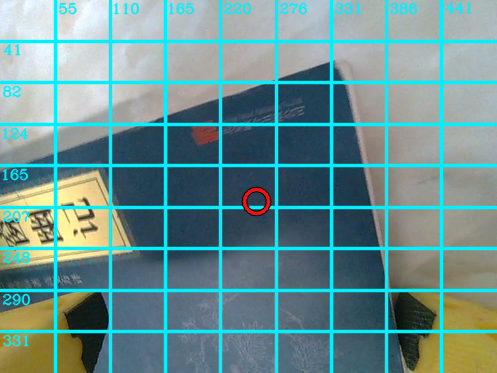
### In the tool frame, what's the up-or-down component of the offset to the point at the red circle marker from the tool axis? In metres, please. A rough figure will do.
0.03 meters up.

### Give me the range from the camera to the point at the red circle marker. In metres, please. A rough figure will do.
Approx. 0.09 meters.

